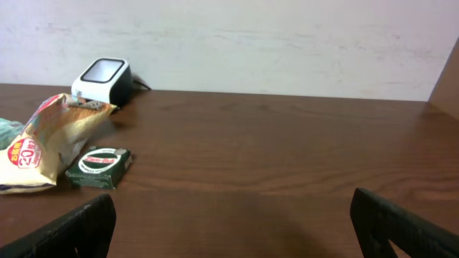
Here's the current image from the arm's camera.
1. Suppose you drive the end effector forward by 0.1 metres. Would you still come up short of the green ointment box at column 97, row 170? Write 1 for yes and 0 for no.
1
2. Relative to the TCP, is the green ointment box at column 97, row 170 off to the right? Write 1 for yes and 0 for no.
0
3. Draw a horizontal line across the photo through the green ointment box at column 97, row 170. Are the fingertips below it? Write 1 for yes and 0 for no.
1
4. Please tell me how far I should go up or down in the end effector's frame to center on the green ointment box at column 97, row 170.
0.112 metres down
